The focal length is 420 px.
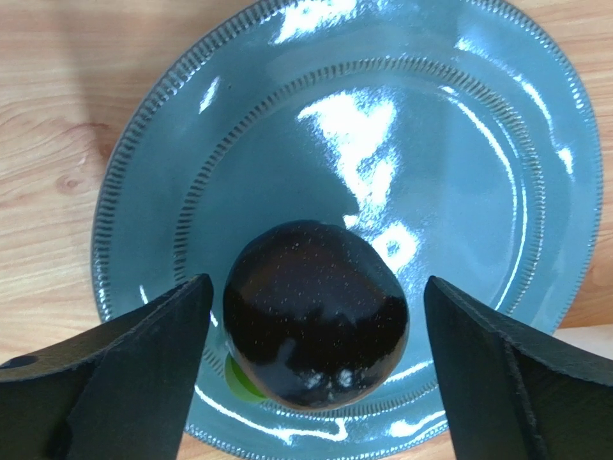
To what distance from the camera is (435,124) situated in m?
0.17

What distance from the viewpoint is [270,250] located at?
13.3cm

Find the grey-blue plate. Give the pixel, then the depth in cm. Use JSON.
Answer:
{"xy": [481, 144], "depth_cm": 17.5}

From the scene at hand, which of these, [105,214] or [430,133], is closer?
[105,214]

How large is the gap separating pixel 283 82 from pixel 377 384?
4.18 inches

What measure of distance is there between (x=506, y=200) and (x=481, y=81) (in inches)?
2.30

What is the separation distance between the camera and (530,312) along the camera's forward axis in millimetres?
208

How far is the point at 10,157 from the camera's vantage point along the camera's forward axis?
0.15m

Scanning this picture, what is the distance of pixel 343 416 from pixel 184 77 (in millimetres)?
172

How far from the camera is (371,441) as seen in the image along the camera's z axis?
213 millimetres

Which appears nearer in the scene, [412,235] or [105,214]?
[105,214]

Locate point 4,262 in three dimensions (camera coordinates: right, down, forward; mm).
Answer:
(-114, 12, 159)

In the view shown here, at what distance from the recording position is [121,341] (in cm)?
8.5

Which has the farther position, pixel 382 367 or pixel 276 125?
pixel 276 125

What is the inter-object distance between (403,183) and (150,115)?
10.2cm

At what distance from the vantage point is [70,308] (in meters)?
0.17

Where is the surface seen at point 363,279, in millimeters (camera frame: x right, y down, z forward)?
(18, 15, 128)

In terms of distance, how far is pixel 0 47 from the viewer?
13.5 centimetres
